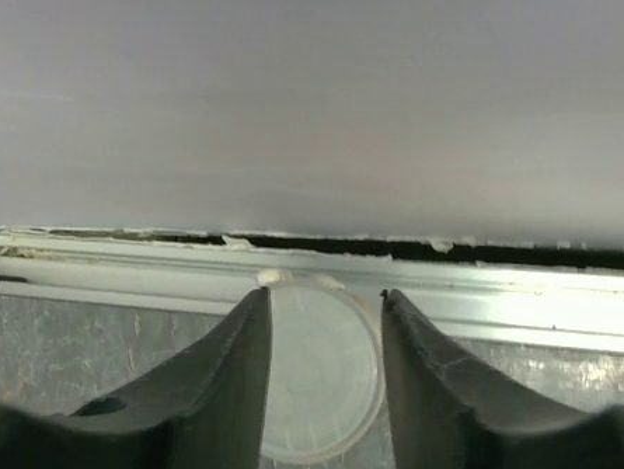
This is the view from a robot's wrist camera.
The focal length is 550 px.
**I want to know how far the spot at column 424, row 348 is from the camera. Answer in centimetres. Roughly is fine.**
10cm.

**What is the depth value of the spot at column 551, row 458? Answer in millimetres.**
Maybe 44mm.

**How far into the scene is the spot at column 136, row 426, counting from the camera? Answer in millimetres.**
The camera is 63mm from the spot at column 136, row 426.

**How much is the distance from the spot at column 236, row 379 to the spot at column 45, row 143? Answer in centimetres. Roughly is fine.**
approx 16cm

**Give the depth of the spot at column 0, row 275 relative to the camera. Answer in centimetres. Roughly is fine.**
45cm.

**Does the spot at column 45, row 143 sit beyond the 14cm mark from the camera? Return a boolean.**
true

